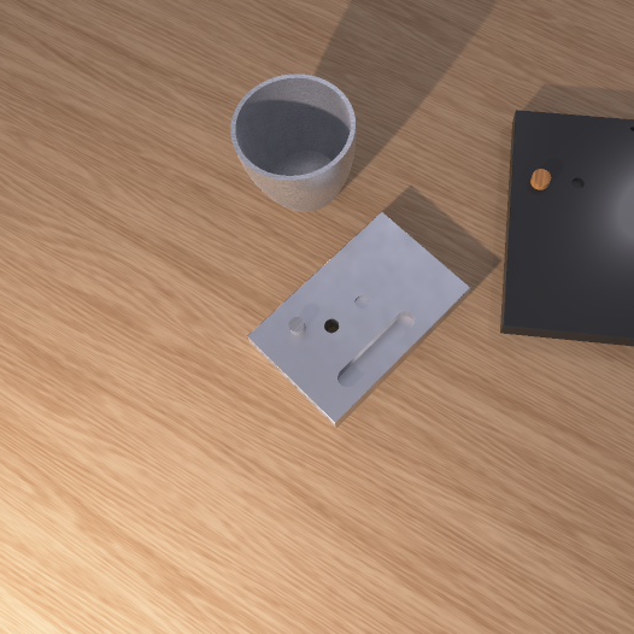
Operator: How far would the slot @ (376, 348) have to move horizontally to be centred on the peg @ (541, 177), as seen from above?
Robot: 8.2 inches
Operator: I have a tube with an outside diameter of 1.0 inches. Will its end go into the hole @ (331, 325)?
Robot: no
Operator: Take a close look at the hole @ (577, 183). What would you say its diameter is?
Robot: 0.4 inches
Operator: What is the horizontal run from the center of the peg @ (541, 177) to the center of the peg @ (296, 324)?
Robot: 9.7 inches
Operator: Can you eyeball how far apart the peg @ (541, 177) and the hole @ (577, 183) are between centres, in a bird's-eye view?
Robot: 1.3 inches
